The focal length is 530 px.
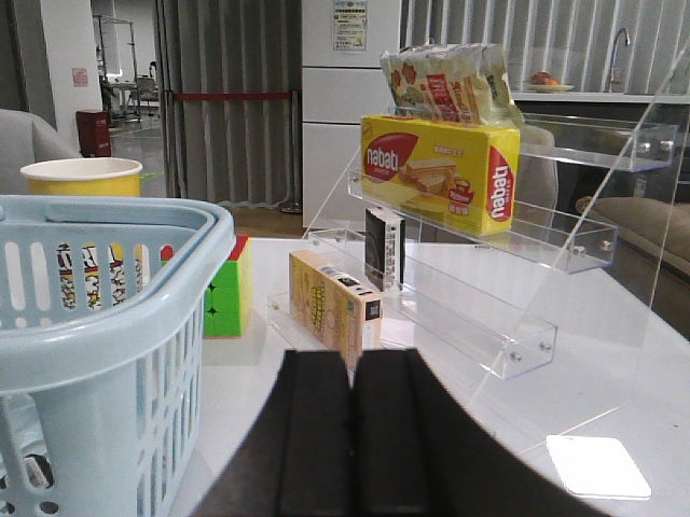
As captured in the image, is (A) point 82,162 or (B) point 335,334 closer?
(B) point 335,334

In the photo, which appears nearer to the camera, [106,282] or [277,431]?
[277,431]

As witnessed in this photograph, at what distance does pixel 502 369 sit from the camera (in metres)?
0.374

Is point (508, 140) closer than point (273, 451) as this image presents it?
No

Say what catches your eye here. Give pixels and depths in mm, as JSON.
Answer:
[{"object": "colour cube", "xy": [224, 292], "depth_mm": 565}, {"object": "yellow wafer box", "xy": [437, 173], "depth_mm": 494}]

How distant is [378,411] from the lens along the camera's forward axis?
92 millimetres

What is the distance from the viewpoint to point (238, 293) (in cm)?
56.8

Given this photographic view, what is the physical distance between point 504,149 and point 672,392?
0.930 feet

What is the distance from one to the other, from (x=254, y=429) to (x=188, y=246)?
9.13 inches

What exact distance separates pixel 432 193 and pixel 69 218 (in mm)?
309

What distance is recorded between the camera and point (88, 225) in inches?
15.52

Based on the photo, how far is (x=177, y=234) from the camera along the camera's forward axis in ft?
1.285

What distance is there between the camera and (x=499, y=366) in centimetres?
37.3

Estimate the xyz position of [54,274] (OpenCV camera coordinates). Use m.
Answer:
(-0.215, 0.021, 0.401)

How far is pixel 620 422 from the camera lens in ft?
1.491

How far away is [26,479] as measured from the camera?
23.1cm

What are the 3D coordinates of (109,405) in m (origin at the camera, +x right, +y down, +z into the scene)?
(-0.099, 0.068, 0.229)

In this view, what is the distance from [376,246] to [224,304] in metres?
0.179
